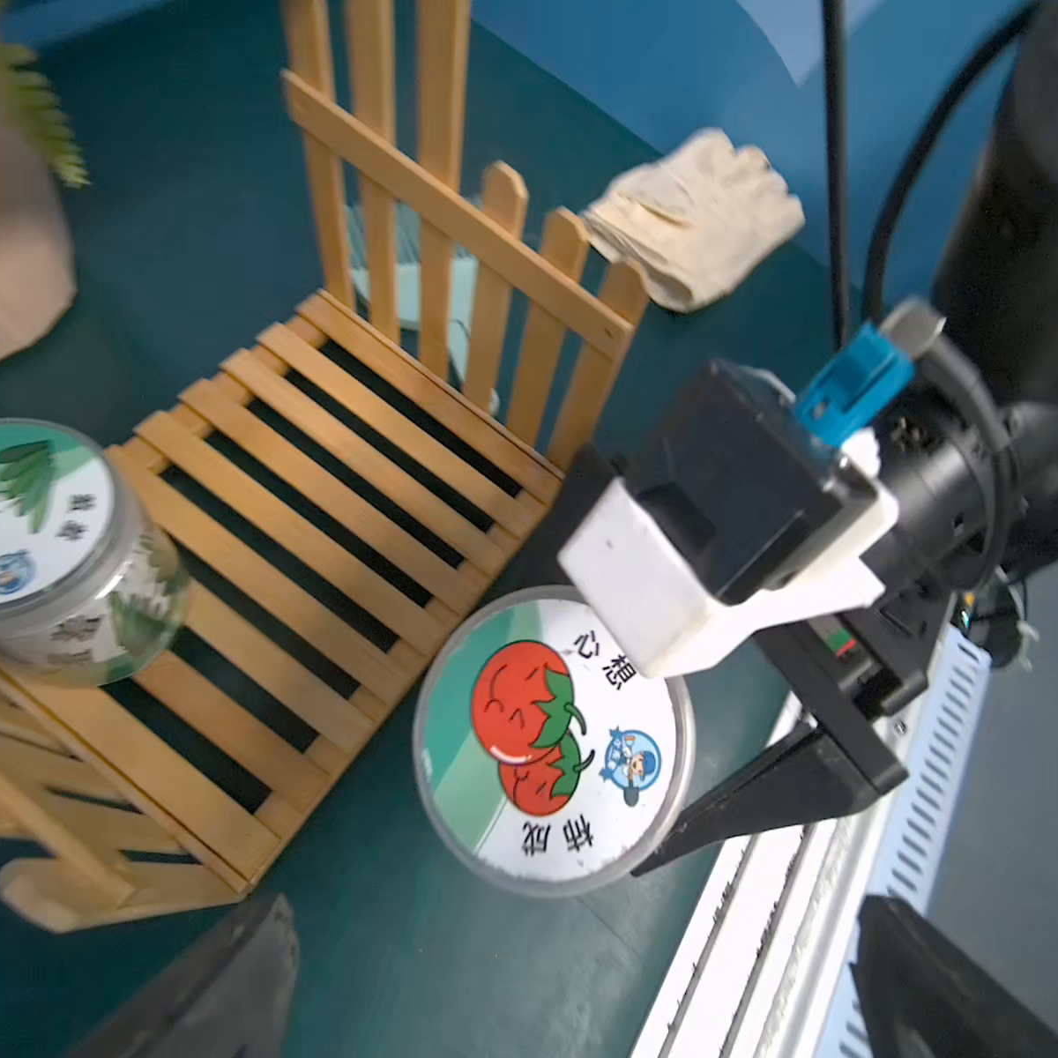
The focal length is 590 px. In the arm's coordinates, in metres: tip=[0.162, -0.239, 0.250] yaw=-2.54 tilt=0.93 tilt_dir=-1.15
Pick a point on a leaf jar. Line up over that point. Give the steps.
Leaf jar: at (11, 545)
Spot straight below the gripper: (462, 888)
Gap right in the image ≈ -0.181 m
Gap up in the image ≈ 0.110 m
Image right, in the arm's axes = (cos(yaw), sin(yaw)) = (cos(-2.54), sin(-2.54)) = (-0.824, -0.566)
Image up, in the arm's axes = (-sin(yaw), cos(yaw)) = (0.566, -0.824)
Move = gap right × image right + gap up × image up = -0.181 × (-0.824, -0.566) + 0.110 × (0.566, -0.824) = (0.211, 0.012) m
Target = tip + move = (0.162, -0.239) + (0.211, 0.012) = (0.373, -0.227) m
Length of the move = √(0.211² + 0.012²) = 0.211 m
Already lined up (within 0.02 m)? 0.211 ≥ 0.02, so no
